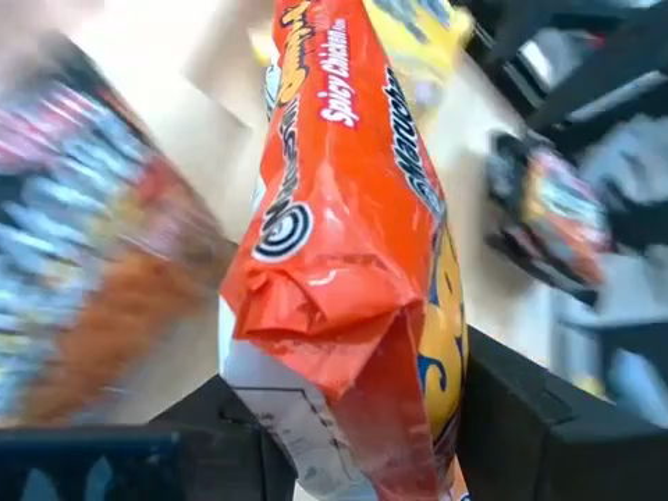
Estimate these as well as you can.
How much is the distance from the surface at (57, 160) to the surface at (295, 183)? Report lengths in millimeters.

116 millimeters

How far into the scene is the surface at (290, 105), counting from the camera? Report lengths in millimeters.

91 millimeters

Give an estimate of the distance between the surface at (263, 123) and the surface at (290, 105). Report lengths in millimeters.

189 millimeters

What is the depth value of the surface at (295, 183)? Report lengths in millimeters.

70 millimeters

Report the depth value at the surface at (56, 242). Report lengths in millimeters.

139 millimeters

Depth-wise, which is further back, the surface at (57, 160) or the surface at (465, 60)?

the surface at (465, 60)

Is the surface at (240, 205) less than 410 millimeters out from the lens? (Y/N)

Y

